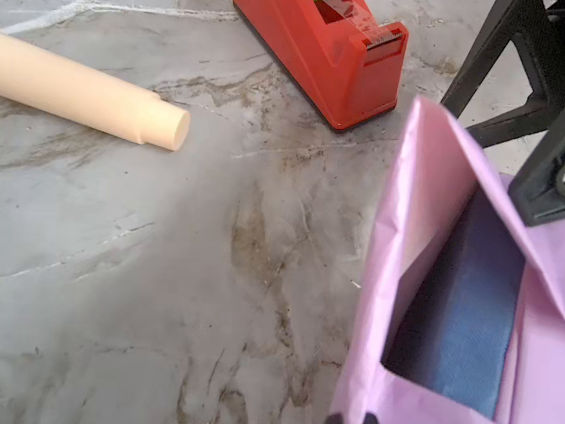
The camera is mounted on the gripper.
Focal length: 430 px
So how far away from us is the surface at (459, 137) in this picture?

About 109mm

In terms of distance from the camera, by what margin does the surface at (19, 146) exceed the surface at (48, 370)?

About 60mm

At what distance from the camera does the surface at (534, 206) appear?

About 119mm

Can you estimate how far the surface at (459, 137) is from the surface at (534, 206)?

About 35mm

delta depth the surface at (96, 381) vs the surface at (370, 318)?

About 130mm

How far off is the surface at (346, 386) from the surface at (48, 370)?

About 182mm

camera to the surface at (346, 386) distance pls

About 91mm

If I drew a straight line from the surface at (19, 146) to the surface at (370, 318), how long would it be?

About 263mm

